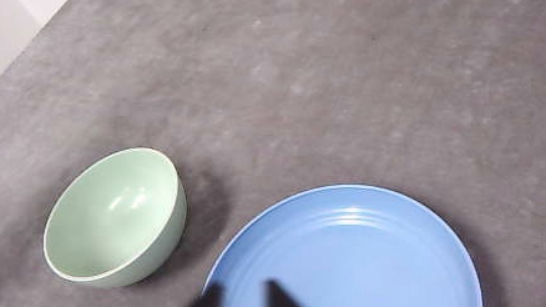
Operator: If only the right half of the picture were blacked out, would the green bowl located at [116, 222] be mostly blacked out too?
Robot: no
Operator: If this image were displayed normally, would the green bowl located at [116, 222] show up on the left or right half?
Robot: left
